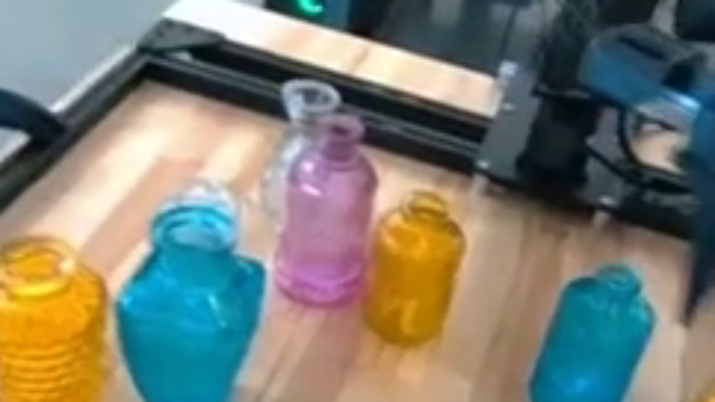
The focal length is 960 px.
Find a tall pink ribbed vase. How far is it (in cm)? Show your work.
Location: (329, 181)
Opposite edges: (314, 301), (341, 117)
Apparent size = √((341 − 314)² + (301 − 117)²) = 186 px
True size ≈ 12.9 cm
Depth = focal length × true size ÷ apparent size = 960 × 12.9 ÷ 186 = 66.6 cm
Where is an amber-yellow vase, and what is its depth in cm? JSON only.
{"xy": [39, 300], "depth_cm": 50.4}
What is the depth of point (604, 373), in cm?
60.9
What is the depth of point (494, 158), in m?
0.828
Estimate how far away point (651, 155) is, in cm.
89.4
